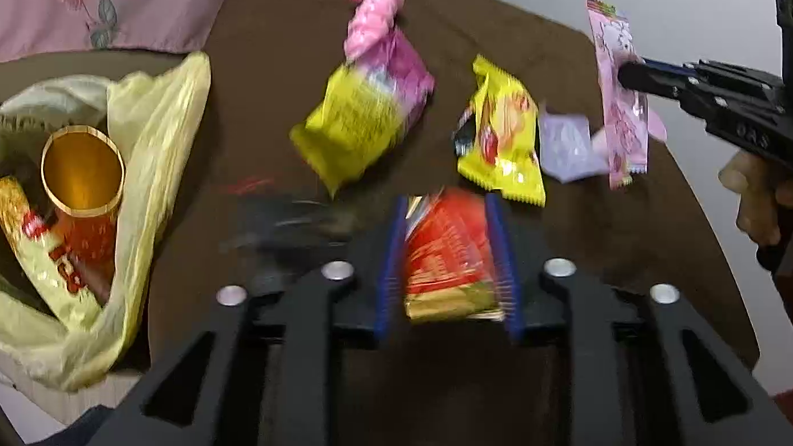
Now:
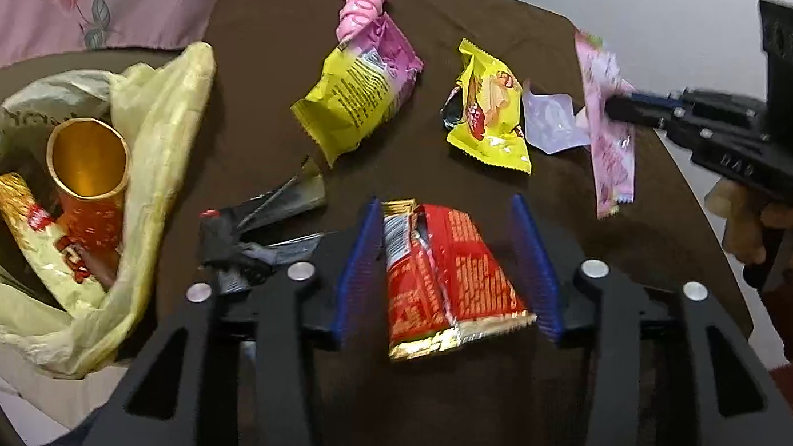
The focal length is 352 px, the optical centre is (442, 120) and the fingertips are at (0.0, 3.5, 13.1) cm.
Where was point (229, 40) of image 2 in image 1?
[231, 51]
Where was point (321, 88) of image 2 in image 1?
[324, 112]
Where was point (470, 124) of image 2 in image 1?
[483, 150]
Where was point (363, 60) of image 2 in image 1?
[371, 80]
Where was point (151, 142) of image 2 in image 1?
[145, 159]
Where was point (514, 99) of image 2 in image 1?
[530, 122]
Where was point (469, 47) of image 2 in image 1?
[484, 64]
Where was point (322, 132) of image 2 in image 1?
[323, 160]
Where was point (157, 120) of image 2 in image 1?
[151, 137]
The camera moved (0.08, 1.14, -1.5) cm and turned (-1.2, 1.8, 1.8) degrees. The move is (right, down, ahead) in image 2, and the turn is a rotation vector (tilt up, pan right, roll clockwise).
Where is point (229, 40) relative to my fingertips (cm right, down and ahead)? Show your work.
In image 1: (231, 51)
Lens distortion: too large to triangulate
Estimated depth ≈ 22.4 cm
Right of the camera ≈ -16.0 cm
Down from the camera ≈ -6.0 cm
Offset = (right, down, depth) - fingertips = (-16.0, -6.0, 22.4) - (0.0, 3.5, 13.1) = (-16.0, -9.5, 9.3) cm
Between the fingers? no
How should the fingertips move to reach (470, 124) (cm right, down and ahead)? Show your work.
In image 1: (483, 150)
Lens distortion: small
With the camera's turn undone = (483, 150) rotated by (1.2, -1.8, -1.8) degrees = (473, 141)
Shift in y = 141 - 124 = 17 px
Pixels from centre = 141 - 120 = 21 px
Depth = (focal length × move down - pixels from centre × move ahead) / shift = (352 × 1.14 - 21 × (-1.5)) / 17 = (401.28 - (-31.5)) / 17 = 432.78 / 17 = 25.5 cm
Right of the camera = (x - centre x) × depth / focal length = (470 - 442) × 25.5 / 352 = 2.0 cm
Down from the camera = (y - centre y) × depth / focal length = (124 - 120) × 25.5 / 352 = 0.3 cm
Offset = (right, down, depth) - fingertips = (2.0, 0.3, 25.5) - (0.0, 3.5, 13.1) = (2.0, -3.2, 12.4) cm
Between the fingers? no
